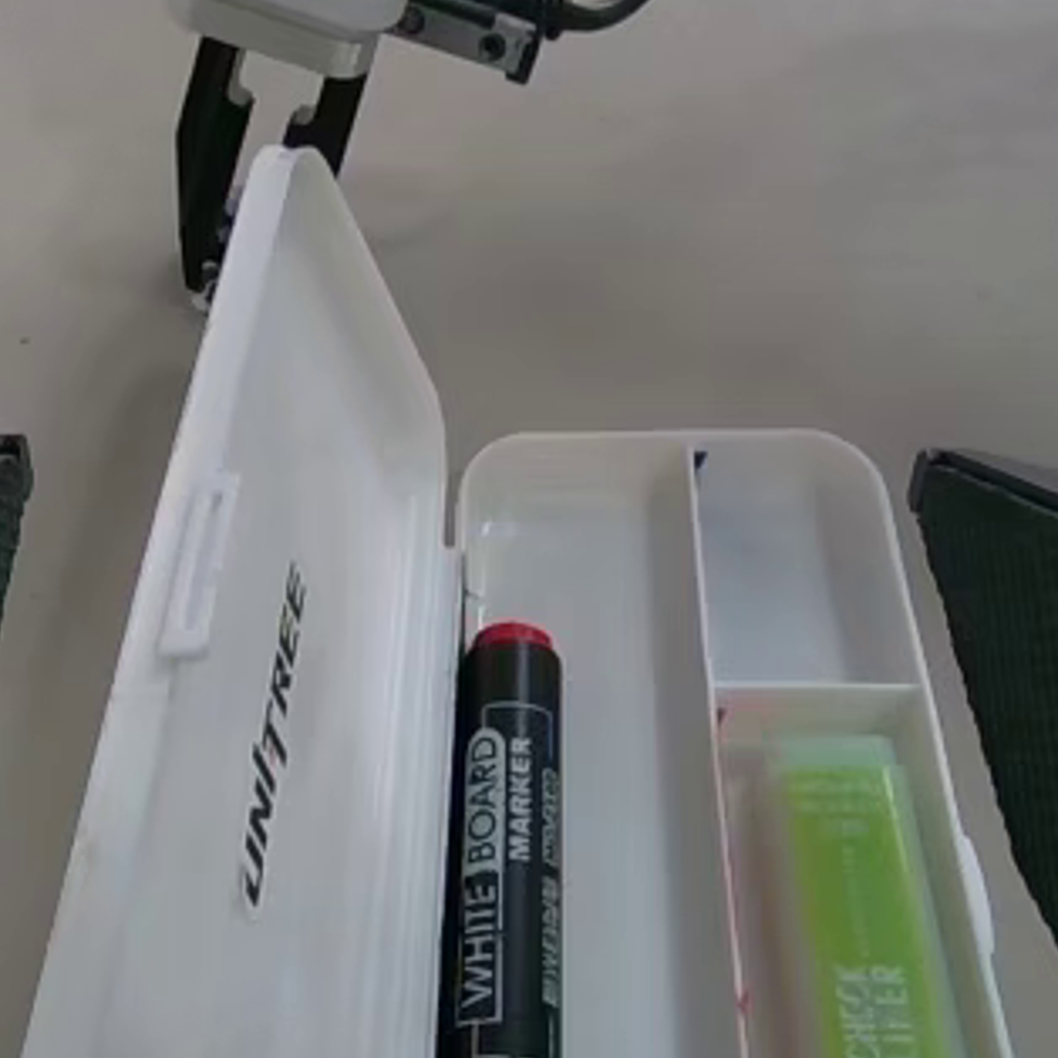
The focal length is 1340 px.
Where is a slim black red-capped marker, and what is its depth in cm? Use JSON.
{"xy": [500, 1025], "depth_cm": 19.6}
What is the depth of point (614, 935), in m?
0.22
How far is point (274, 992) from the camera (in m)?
0.17
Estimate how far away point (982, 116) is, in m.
0.34
